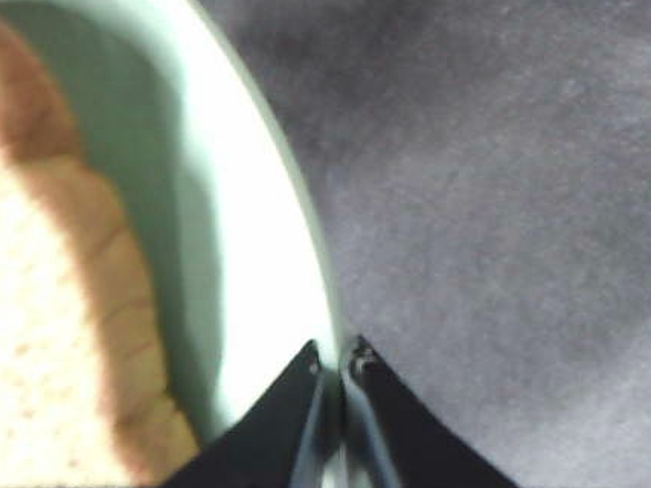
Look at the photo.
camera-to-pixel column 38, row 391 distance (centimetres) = 15.2
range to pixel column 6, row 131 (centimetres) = 13.9
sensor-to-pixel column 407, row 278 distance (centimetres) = 25.7
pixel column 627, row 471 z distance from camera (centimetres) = 22.5
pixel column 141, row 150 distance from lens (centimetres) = 15.9
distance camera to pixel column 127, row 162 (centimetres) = 16.1
